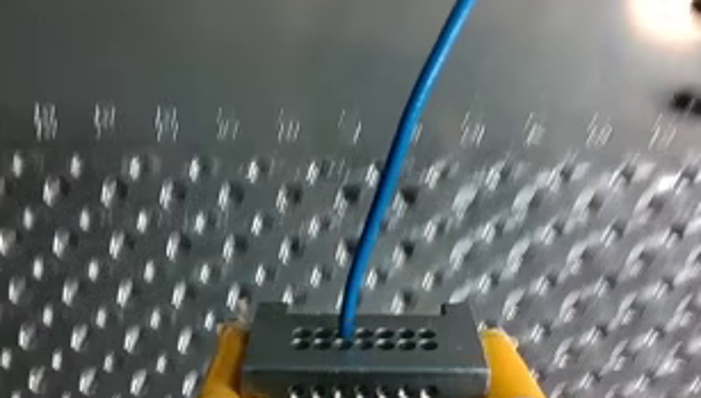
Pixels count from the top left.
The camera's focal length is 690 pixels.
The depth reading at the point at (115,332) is 0.256 m.
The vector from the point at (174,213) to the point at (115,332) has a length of 0.055 m.
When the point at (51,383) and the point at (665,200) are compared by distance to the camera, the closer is the point at (665,200).
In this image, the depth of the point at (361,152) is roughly 0.227 m.
